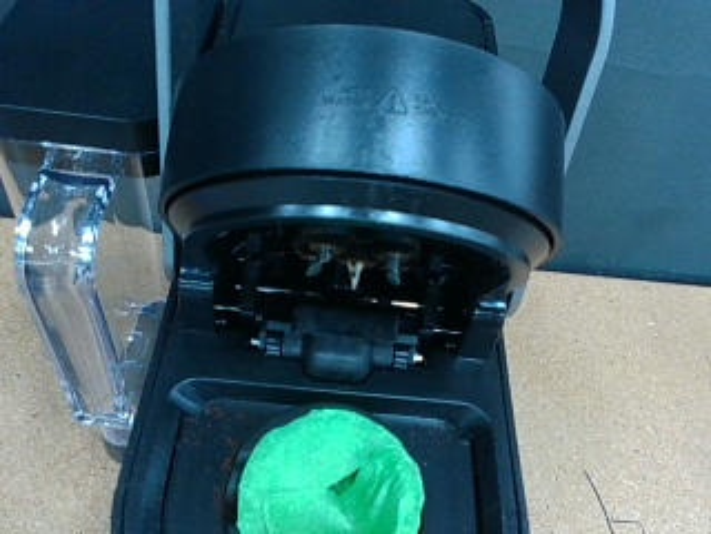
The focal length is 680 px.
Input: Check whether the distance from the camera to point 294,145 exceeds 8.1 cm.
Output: yes
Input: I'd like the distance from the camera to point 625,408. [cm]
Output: about 55.3 cm
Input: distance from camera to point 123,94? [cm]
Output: about 24.7 cm
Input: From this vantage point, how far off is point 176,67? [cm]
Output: about 18.6 cm
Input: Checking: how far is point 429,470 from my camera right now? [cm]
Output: about 21.7 cm
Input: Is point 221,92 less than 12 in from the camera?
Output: yes
